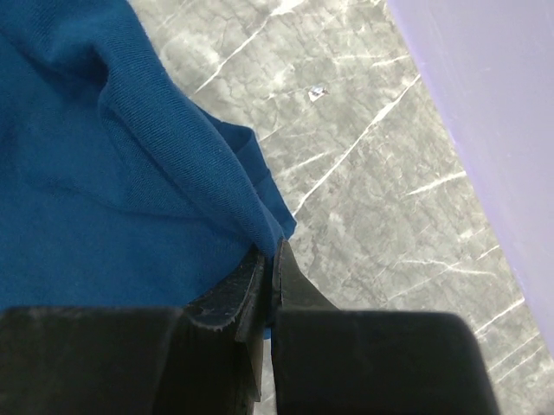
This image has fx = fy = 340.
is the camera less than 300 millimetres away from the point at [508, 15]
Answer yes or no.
Yes

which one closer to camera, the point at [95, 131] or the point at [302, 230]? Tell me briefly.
The point at [95, 131], by the look of it.

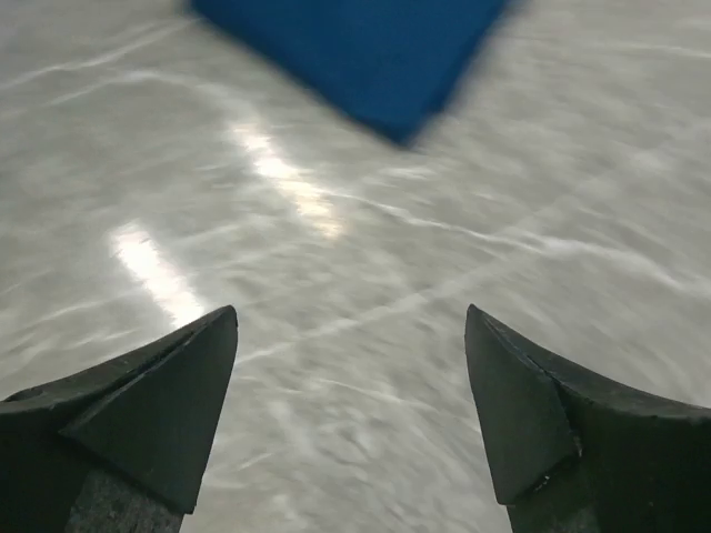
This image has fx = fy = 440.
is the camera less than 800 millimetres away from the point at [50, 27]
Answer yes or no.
Yes

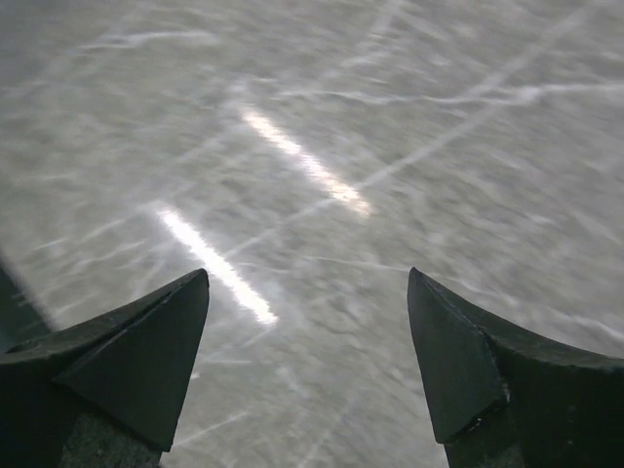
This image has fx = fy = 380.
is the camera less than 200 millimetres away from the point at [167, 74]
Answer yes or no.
No

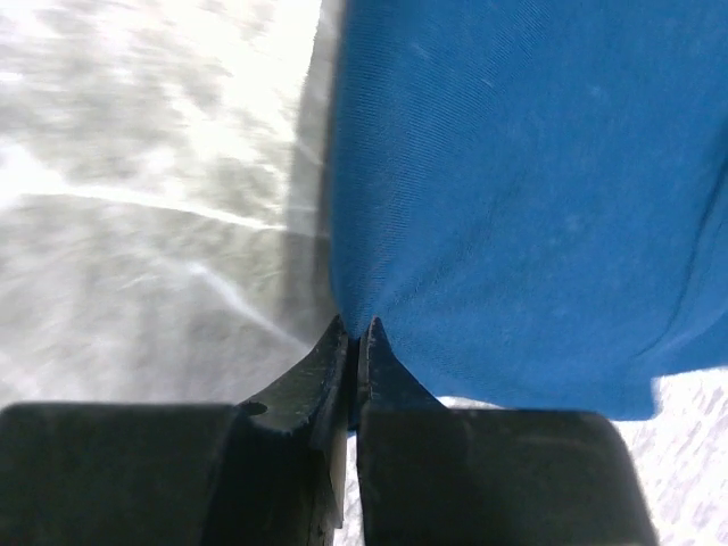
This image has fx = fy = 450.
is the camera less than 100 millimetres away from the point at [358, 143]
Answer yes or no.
No

